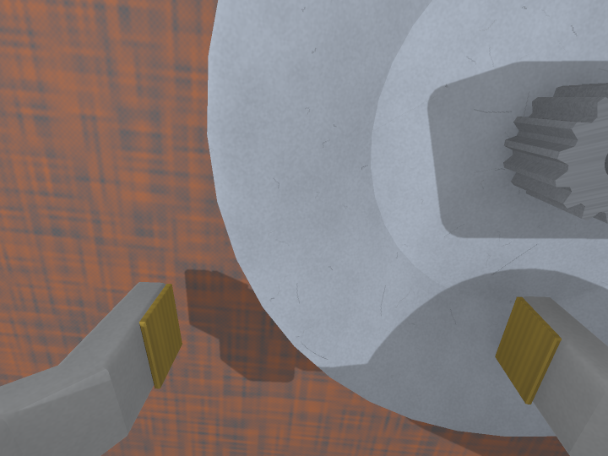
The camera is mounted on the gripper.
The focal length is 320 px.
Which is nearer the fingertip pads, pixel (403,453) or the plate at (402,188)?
the plate

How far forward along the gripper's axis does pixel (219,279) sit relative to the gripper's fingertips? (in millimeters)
13 millimeters

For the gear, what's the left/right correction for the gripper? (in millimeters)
right: 41 millimeters

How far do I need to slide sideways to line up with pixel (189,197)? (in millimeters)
left: 44 millimeters

